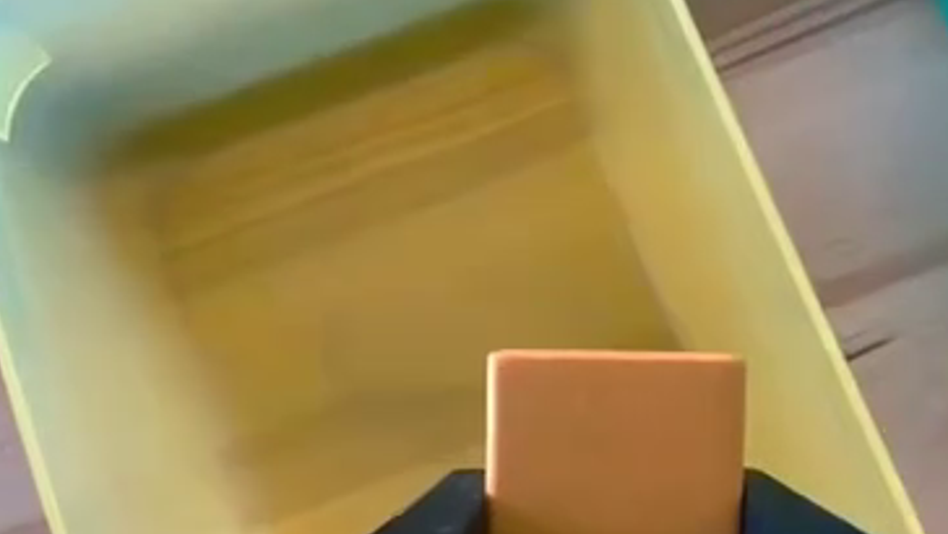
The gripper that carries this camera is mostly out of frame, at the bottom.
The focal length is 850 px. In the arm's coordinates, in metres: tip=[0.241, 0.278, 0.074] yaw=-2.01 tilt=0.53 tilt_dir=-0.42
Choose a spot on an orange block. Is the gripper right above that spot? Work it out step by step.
Orange block: at (613, 491)
Where the gripper would land: (612, 514)
Gap right in the image ≈ -0.001 m
Gap up in the image ≈ 0.003 m
Image right, in the arm's axes = (cos(yaw), sin(yaw)) = (cos(-2.01), sin(-2.01)) = (-0.425, -0.905)
Image up, in the arm's axes = (-sin(yaw), cos(yaw)) = (0.905, -0.425)
Move = gap right × image right + gap up × image up = -0.001 × (-0.425, -0.905) + 0.003 × (0.905, -0.425) = (0.003, 0.000) m
New position = tip + move = (0.241, 0.278) + (0.003, 0.000) = (0.244, 0.278) m
Length of the move = √(0.003² + 0.000²) = 0.003 m
Lined up (within 0.02 m)? 0.003 < 0.02, so yes
